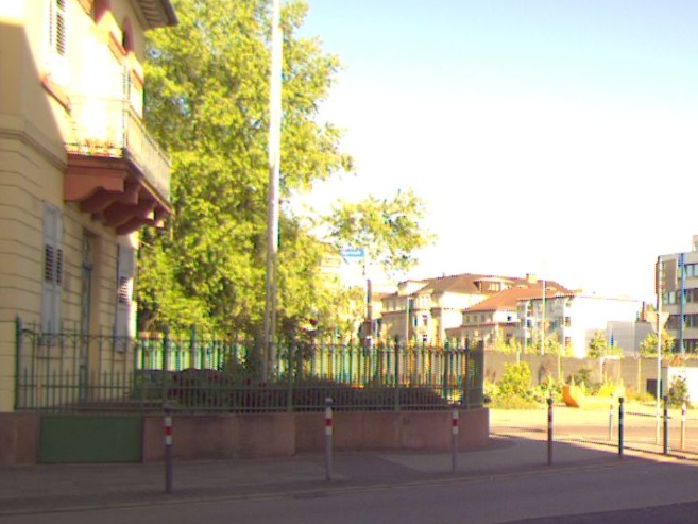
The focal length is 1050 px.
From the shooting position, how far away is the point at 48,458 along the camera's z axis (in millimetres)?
15231

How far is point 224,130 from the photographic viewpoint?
55.1 m

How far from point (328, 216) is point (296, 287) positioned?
452 cm

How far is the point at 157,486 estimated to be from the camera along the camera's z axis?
1272 cm

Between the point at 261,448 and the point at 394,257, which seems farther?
the point at 394,257

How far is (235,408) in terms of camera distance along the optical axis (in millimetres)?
16289

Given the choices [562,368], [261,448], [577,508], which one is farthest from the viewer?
[562,368]

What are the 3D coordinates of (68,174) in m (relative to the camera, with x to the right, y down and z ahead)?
(-4.17, -1.25, 18.07)

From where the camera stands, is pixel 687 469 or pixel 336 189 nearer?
pixel 687 469

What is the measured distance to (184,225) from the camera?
56.6 metres

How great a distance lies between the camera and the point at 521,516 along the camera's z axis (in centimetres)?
919

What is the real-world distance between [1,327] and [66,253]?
11.3 ft

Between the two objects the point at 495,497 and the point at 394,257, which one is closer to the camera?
the point at 495,497

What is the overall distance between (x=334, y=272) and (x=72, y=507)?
51.0 m

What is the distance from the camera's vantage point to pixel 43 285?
17178 millimetres

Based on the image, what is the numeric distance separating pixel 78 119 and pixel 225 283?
4148cm

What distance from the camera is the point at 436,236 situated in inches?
2455

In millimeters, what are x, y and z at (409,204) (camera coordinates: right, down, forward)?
(3655, -3168, 62031)

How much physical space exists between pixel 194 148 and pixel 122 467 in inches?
1621

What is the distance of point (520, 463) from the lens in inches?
591

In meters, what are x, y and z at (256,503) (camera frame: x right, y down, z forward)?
(-0.92, 2.41, 11.23)

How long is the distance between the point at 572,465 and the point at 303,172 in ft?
133

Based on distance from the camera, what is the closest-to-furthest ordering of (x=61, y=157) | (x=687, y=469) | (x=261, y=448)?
(x=687, y=469)
(x=261, y=448)
(x=61, y=157)
